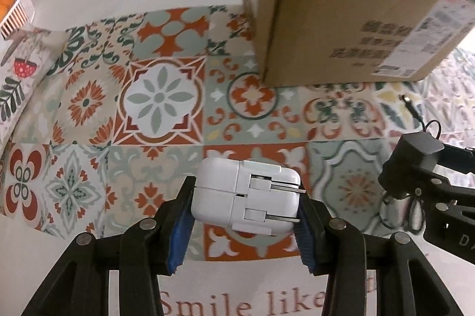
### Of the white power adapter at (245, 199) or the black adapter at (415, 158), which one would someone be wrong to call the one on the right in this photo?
the white power adapter

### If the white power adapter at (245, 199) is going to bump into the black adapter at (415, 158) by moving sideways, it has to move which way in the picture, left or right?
right

